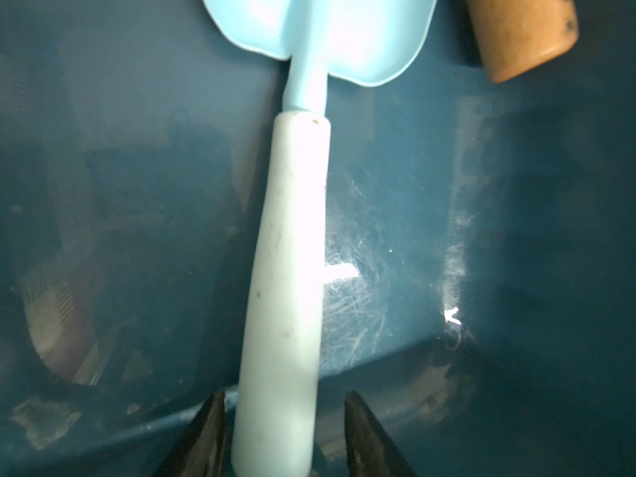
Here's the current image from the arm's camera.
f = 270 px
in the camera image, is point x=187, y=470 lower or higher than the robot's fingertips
In the camera image, point x=187, y=470 appears lower than the robot's fingertips.
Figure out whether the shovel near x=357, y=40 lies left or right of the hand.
Should be right.
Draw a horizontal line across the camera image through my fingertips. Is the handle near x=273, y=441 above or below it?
In the camera image, the handle near x=273, y=441 is below the fingertips.
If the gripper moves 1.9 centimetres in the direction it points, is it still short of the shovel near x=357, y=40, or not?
yes
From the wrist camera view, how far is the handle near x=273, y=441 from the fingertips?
The gap is 0.9 inches.
